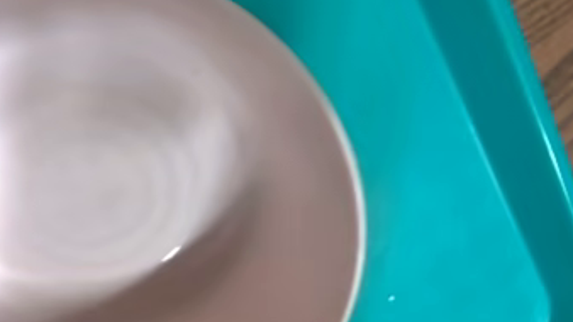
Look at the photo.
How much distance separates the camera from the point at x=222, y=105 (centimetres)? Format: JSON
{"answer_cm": 13.7}
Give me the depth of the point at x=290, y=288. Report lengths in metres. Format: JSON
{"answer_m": 0.132}
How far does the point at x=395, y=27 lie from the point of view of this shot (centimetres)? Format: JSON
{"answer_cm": 15.1}
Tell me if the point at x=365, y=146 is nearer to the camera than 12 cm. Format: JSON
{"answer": false}
